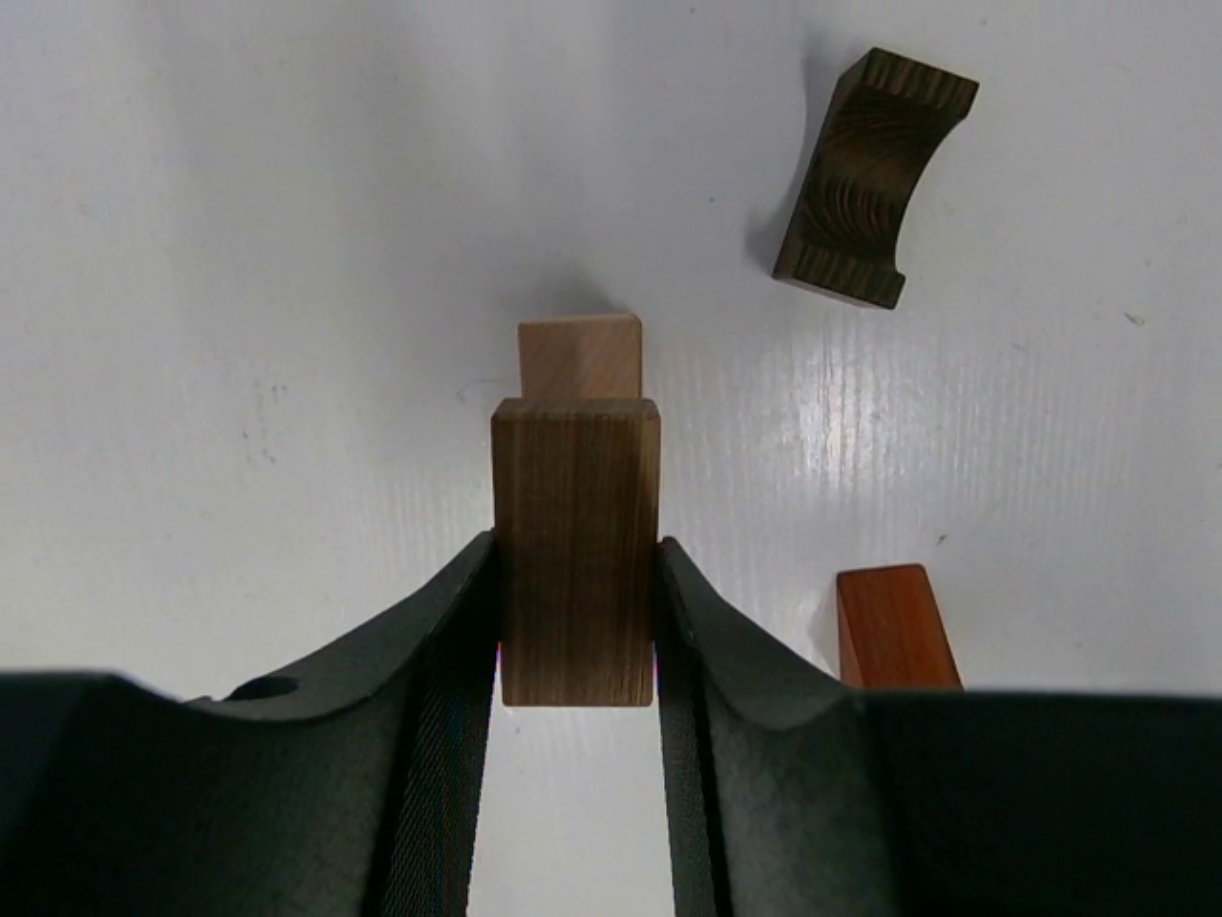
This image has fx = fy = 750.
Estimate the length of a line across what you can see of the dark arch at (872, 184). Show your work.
Real span: about 5.9 cm
Edges: (834, 294), (915, 62)
Span in pixels = sqrt((915 - 834)^2 + (294 - 62)^2) = 246 px
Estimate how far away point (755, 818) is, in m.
0.057
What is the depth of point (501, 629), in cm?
14.0
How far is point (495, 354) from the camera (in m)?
0.231
